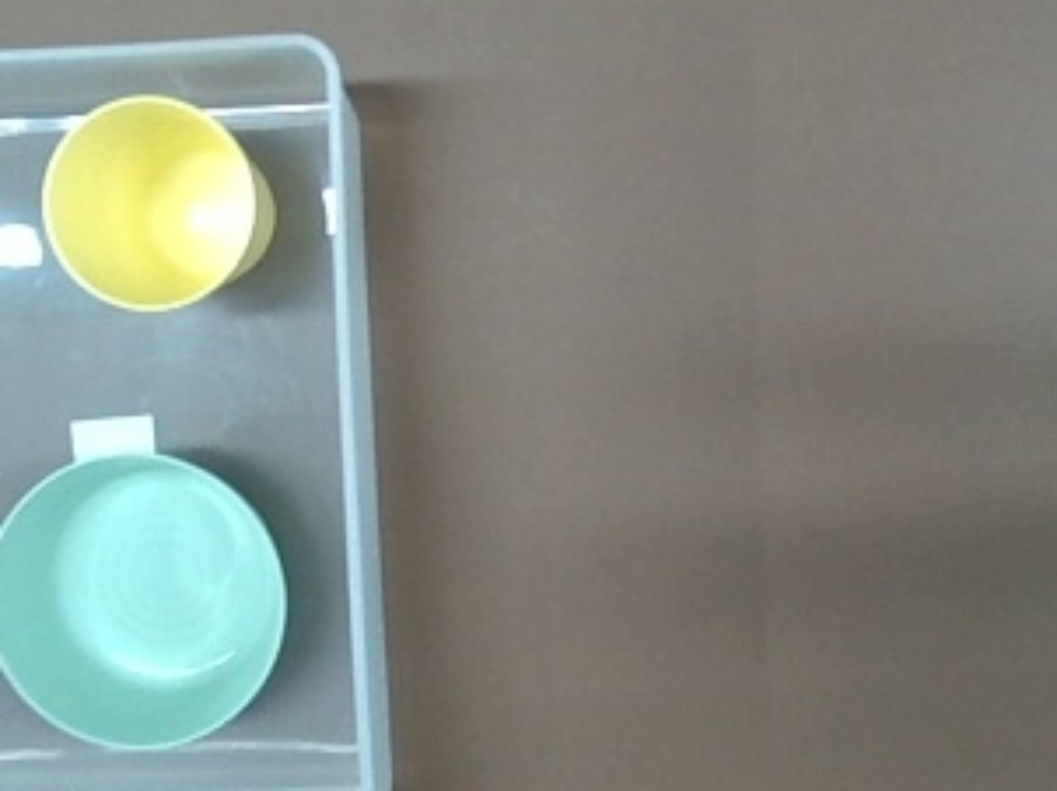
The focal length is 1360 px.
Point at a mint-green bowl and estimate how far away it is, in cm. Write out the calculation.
Location: (134, 593)
Opposite edges: (134, 456), (134, 747)
Apparent size = 747 − 456 = 291 px
Actual size ≈ 12.0 cm
Depth = focal length × actual size / apparent size = 1360 × 12.0 / 291 = 56.1 cm
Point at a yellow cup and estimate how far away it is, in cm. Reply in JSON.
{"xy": [152, 201], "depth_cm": 56.7}
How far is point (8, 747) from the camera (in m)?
0.589
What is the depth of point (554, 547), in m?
0.580
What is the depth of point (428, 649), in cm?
58.4
